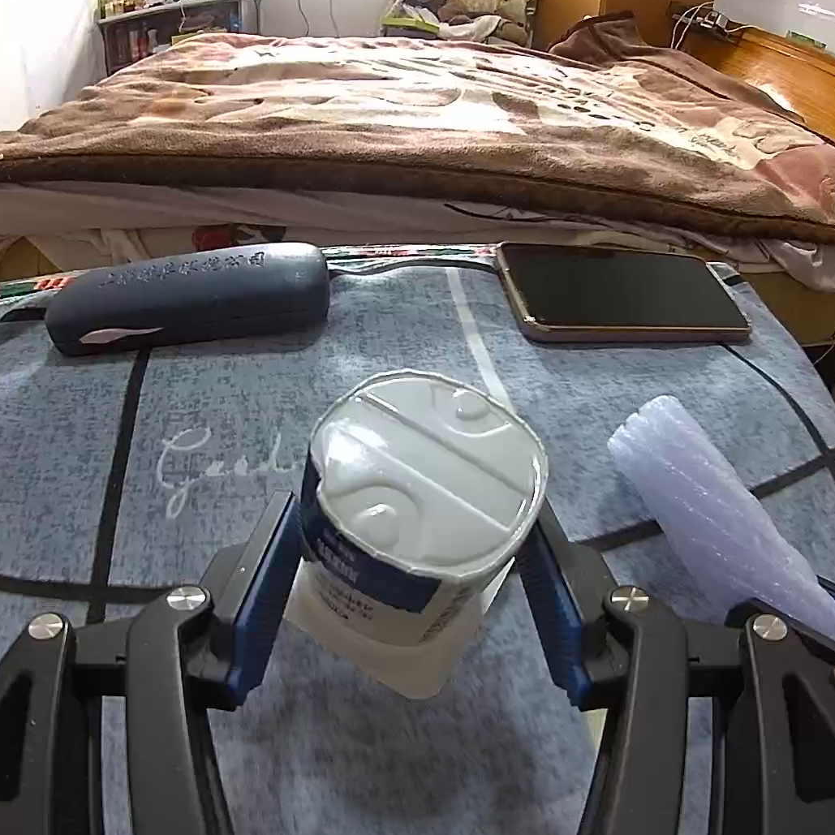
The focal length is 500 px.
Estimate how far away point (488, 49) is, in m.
1.507
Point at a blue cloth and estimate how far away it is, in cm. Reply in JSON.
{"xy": [7, 464], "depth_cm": 16.0}
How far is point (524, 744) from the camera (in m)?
0.111
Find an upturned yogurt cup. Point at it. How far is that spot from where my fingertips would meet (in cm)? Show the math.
Where the fingertips would meet: at (403, 505), depth ~ 13.1 cm
Upturned yogurt cup: at (421, 505), depth ~ 8.8 cm
Ahead = object depth - fingertip depth = 8.8 - 13.1 = -4.3 cm
Right of the fingertips ~ 0.3 cm
Down from the fingertips ~ -1.2 cm
Total distance = sqrt(ahead**2 + right**2 + down**2) = sqrt((-4.3)**2 + 0.3**2 + (-1.2)**2) = 4.5 cm
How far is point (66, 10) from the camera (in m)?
1.272
